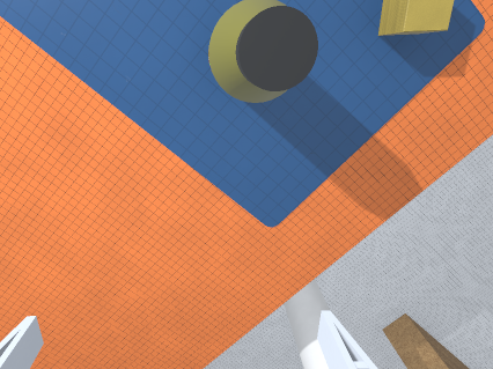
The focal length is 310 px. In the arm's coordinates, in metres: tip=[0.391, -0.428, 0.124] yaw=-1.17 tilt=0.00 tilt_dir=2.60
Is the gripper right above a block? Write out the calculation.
Block: pixel (418, 2)
Where the gripper would land: (198, 147)
Offset right in the image ≈ 0.166 m
Offset up in the image ≈ 0.118 m
Image right, in the arm's axes = (cos(yaw), sin(yaw)) = (cos(-1.17), sin(-1.17)) = (0.390, -0.921)
Image up, in the arm's axes = (-sin(yaw), cos(yaw)) = (0.921, 0.390)
Move = offset right × image right + offset up × image up = 0.166 × (0.390, -0.921) + 0.118 × (0.921, 0.390) = (0.173, -0.107) m
Target = tip + move = (0.391, -0.428) + (0.173, -0.107) = (0.564, -0.535) m
Distance to move = √(0.173² + (-0.107)²) = 0.203 m
Lined up (within 0.02 m)? 0.203 ≥ 0.02, so no
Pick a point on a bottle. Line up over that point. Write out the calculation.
Bottle: pixel (262, 49)
Where the gripper would land: (198, 147)
Offset right in the image ≈ 0.031 m
Offset up in the image ≈ 0.085 m
Image right, in the arm's axes = (cos(yaw), sin(yaw)) = (cos(-1.17), sin(-1.17)) = (0.390, -0.921)
Image up, in the arm's axes = (-sin(yaw), cos(yaw)) = (0.921, 0.390)
Move = offset right × image right + offset up × image up = 0.031 × (0.390, -0.921) + 0.085 × (0.921, 0.390) = (0.090, 0.005) m
Target = tip + move = (0.391, -0.428) + (0.090, 0.005) = (0.481, -0.423) m
Distance to move = √(0.090² + 0.005²) = 0.090 m
Lined up already (within 0.02 m)? 0.090 ≥ 0.02, so no
